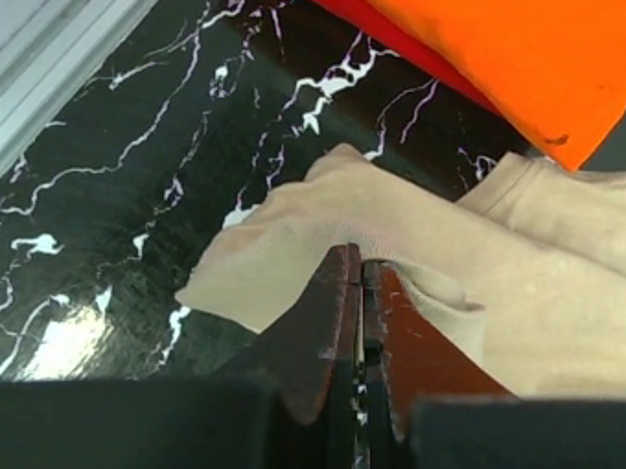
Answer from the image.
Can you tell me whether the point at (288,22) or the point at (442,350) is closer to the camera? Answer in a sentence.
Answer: Of the point at (442,350) and the point at (288,22), the one nearer the lens is the point at (442,350).
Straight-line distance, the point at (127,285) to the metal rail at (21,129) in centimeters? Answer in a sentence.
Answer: The straight-line distance between the point at (127,285) and the metal rail at (21,129) is 10.0 cm.
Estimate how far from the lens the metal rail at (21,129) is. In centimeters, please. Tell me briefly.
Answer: The metal rail at (21,129) sits 38.5 cm from the camera.
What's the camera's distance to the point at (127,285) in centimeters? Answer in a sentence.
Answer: Measured from the camera, the point at (127,285) is 38.2 cm away.
